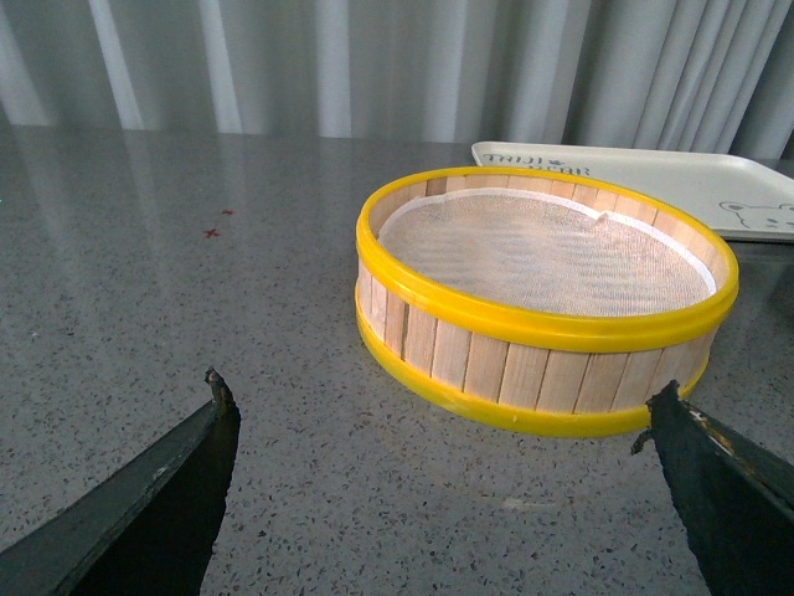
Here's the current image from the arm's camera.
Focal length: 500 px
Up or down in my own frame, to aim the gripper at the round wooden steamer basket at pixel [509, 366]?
Go down.
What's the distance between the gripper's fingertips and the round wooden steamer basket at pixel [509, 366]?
12.8 cm, roughly.
